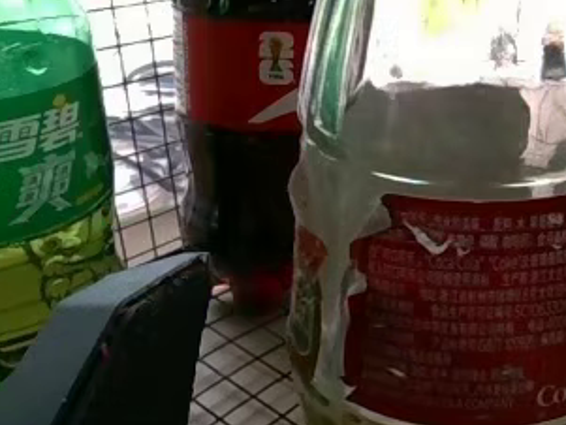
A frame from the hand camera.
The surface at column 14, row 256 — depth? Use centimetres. 17.6
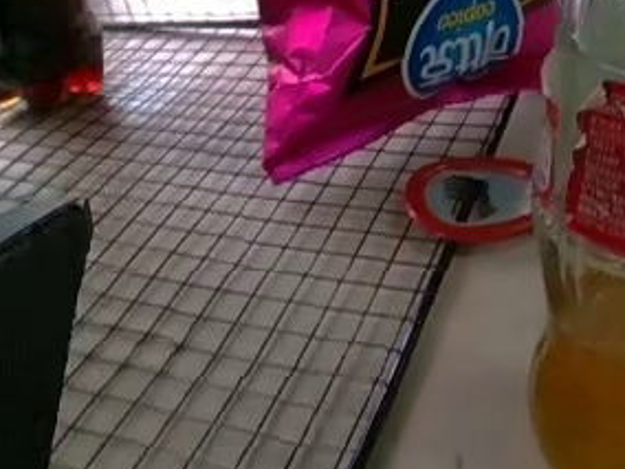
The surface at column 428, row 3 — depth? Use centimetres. 30.8
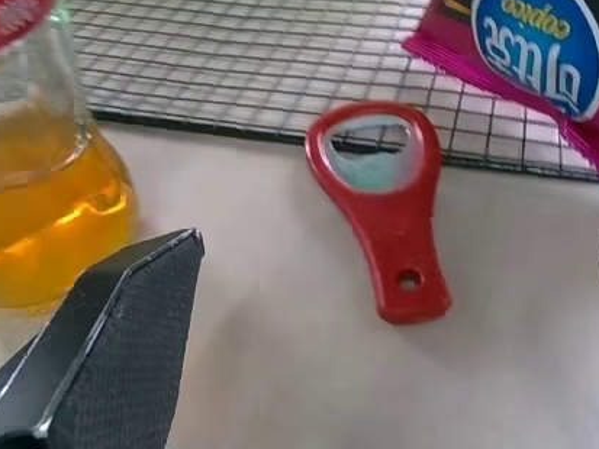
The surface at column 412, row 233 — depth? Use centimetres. 17.2
